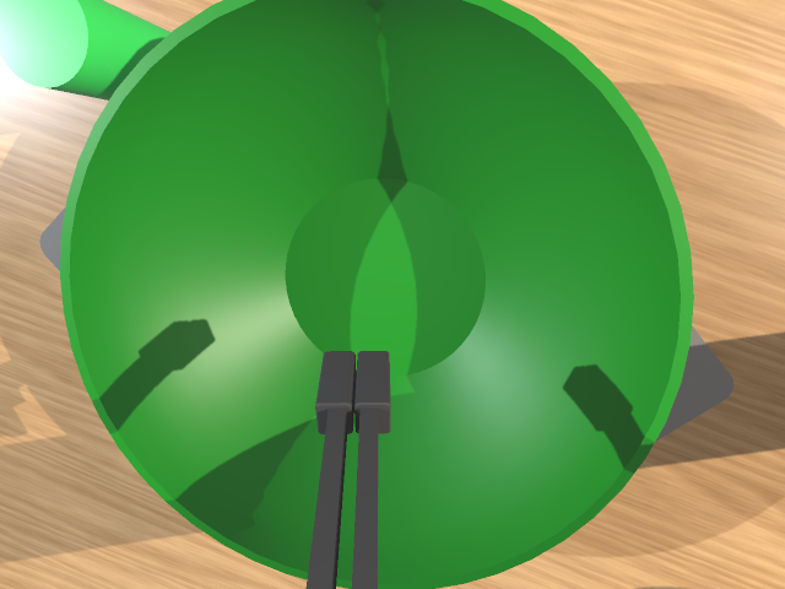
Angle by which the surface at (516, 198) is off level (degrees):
42
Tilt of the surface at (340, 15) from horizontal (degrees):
64
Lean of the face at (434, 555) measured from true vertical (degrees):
20
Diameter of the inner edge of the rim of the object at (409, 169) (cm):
22.5
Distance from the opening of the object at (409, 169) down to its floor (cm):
7.5
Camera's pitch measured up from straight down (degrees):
16
